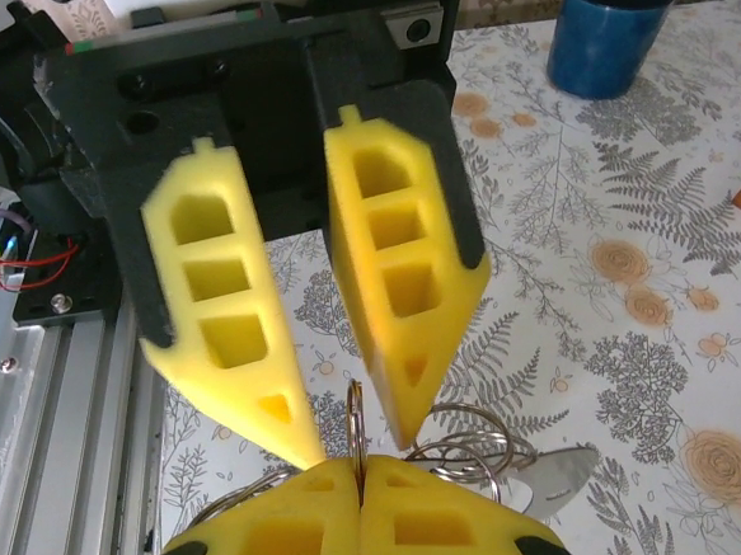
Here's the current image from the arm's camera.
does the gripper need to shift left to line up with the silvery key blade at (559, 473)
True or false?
false

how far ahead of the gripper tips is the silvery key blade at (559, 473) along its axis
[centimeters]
13.1 centimeters along the approach axis.

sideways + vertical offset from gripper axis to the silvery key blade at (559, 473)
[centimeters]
It's 11.2 centimeters right and 12.9 centimeters down.

